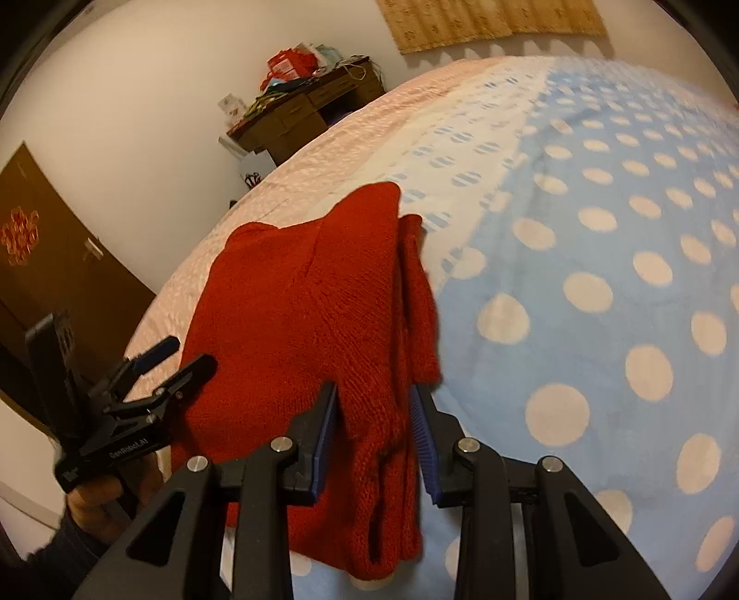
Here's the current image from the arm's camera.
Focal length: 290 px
Looking at the spot at 540,341 and the spot at 416,268, what sits nearer the lens is the spot at 540,341.
Between the spot at 180,123 and the spot at 584,429, the more distant from the lens is the spot at 180,123.
Looking through the camera, the spot at 146,320 is about 41 cm away.
The estimated depth of the spot at 210,426 from the camera is 14 cm.
